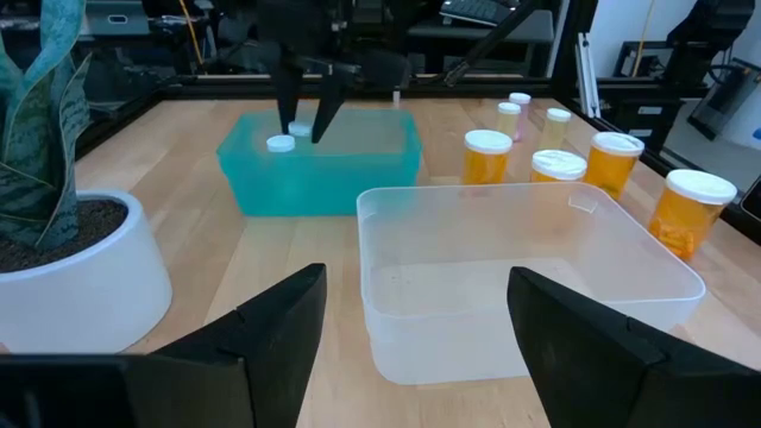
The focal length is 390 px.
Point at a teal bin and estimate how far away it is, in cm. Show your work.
Location: (302, 182)
Opposite edges: (222, 165), (419, 159)
Size in the image = √((419 - 222)² + (165 - 159)²) = 197 px
Real size ≈ 18.0 cm
Depth = focal length · real size / size in the image = 390 · 18.0 / 197 = 35.6 cm
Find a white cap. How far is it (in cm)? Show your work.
Location: (484, 142)
Opposite edges: (465, 142), (511, 142)
Size in the image = 511 - 465 = 46 px
Real size ≈ 4.7 cm
Depth = focal length · real size / size in the image = 390 · 4.7 / 46 = 39.8 cm
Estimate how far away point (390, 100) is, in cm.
72.2
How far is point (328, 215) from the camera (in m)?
0.391
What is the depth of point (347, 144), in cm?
45.0
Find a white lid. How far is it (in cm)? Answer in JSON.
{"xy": [696, 184], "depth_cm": 30.8}
